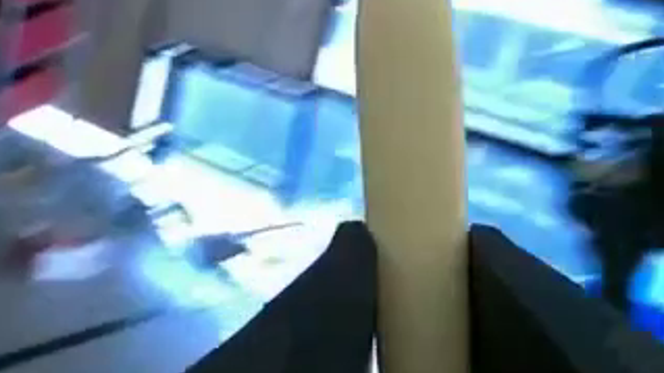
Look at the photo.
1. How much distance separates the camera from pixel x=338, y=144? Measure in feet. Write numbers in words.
Eleven feet.
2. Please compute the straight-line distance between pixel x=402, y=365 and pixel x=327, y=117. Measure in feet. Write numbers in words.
Eleven feet.
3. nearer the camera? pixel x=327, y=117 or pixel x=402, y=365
Pixel x=402, y=365.
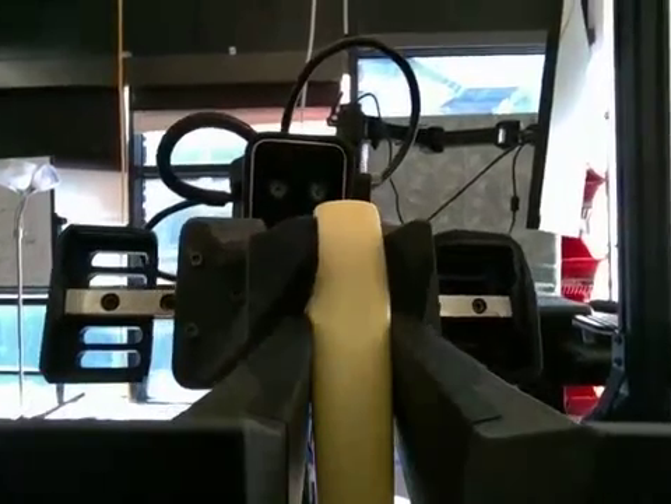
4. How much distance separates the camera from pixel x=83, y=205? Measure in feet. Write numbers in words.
Nine feet.
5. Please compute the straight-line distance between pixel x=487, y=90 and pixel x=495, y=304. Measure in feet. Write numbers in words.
Ten feet.
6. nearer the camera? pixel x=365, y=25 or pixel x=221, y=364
Pixel x=221, y=364.
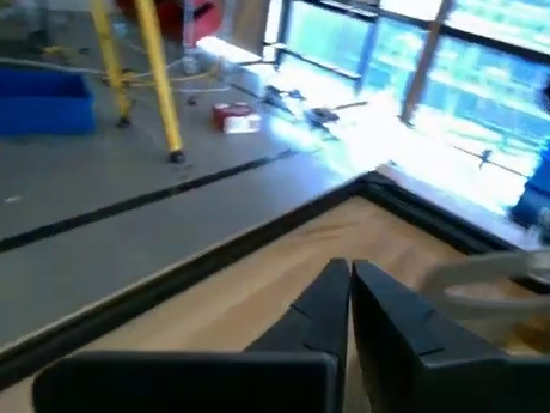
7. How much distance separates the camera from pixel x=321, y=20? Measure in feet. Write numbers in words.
Eleven feet.
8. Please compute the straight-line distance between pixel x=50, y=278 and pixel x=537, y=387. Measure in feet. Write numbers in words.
Five feet.
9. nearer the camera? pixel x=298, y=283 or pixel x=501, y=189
Pixel x=298, y=283.
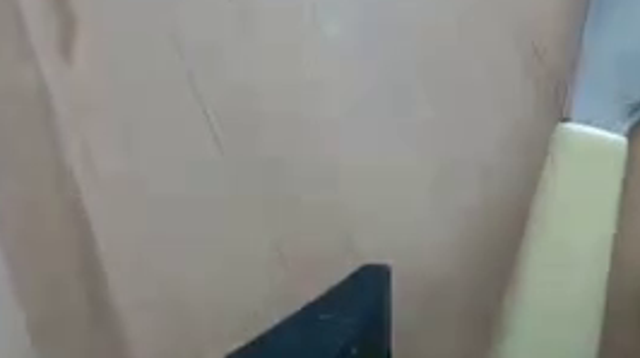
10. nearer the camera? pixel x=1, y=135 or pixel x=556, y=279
Pixel x=556, y=279.
